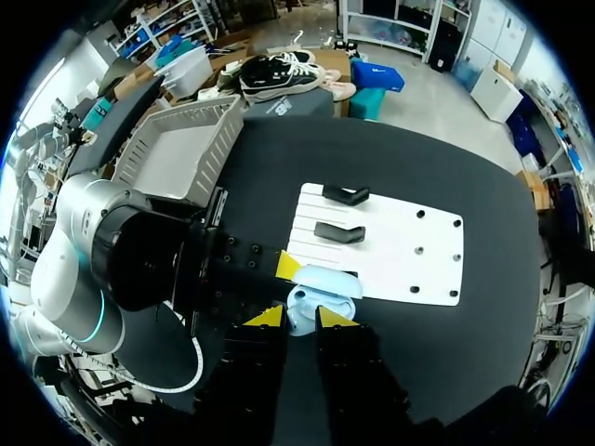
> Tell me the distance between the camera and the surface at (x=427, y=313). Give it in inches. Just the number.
9.7
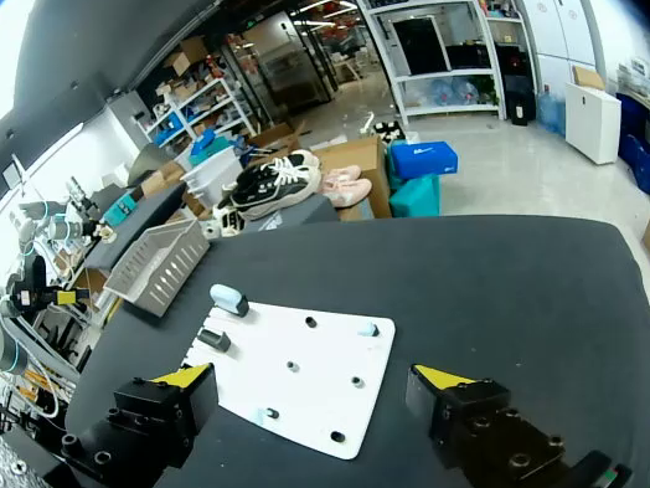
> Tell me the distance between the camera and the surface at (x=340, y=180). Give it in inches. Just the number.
38.0
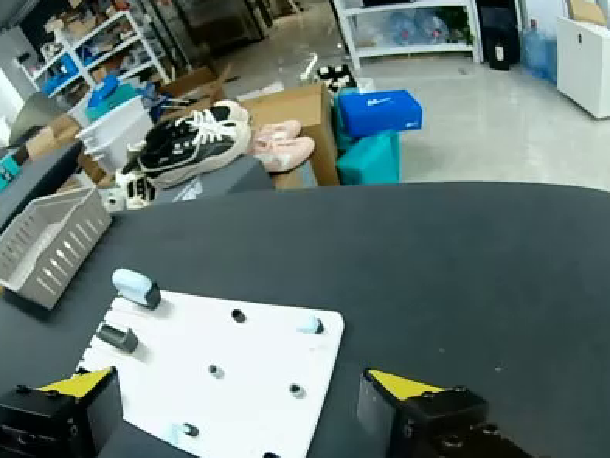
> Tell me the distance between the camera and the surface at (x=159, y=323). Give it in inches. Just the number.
13.0
